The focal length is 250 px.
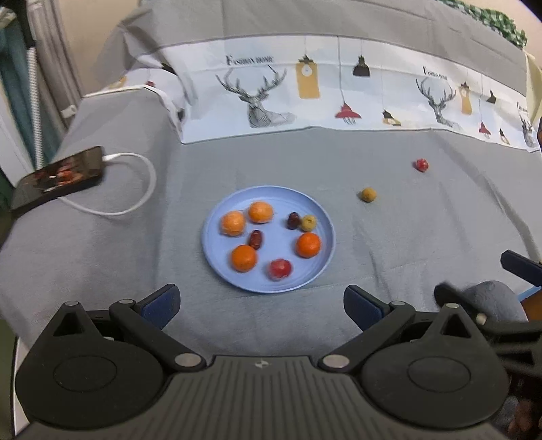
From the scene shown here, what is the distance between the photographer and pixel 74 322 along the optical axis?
0.073 meters

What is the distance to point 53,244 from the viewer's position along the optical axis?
21.2 centimetres

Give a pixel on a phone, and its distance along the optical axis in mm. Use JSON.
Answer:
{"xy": [58, 176], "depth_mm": 255}

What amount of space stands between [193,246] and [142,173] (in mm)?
142

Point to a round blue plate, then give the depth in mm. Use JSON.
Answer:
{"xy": [325, 217], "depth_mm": 398}

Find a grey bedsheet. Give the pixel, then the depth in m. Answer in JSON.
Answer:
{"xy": [390, 271], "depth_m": 0.354}

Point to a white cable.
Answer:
[153, 178]

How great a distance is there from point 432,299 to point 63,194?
552mm

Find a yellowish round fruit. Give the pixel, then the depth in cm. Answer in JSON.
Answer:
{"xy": [368, 195], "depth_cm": 44.0}

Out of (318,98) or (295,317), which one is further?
(318,98)

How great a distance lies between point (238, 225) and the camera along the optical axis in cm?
38.5

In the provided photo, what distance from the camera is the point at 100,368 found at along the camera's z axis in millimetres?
48

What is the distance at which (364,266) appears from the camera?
1.193 feet

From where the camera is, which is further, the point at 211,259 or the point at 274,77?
the point at 274,77

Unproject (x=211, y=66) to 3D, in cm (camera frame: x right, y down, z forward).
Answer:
(-14.0, -42.1, 56.3)

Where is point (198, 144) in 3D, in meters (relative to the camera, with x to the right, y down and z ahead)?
(-0.158, -0.196, 0.573)

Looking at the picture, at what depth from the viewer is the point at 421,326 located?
7.8 cm

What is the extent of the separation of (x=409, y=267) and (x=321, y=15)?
2.185 ft

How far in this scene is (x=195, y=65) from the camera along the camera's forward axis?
0.548 metres

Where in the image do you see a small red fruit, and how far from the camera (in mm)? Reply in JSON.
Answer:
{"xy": [421, 165], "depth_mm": 494}

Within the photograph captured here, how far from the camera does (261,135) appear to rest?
0.583m

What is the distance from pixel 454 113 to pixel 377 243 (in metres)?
0.692

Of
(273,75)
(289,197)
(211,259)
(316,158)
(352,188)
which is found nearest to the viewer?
(211,259)
